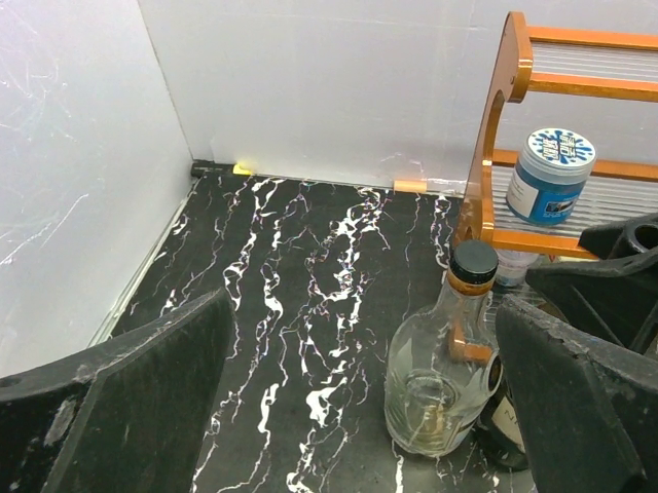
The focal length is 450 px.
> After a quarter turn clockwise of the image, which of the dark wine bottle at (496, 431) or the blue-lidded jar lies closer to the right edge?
The blue-lidded jar
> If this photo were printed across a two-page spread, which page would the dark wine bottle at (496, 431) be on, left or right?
Right
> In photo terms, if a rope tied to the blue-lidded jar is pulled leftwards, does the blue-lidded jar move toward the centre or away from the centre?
Toward the centre
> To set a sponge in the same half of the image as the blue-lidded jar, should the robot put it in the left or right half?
Right
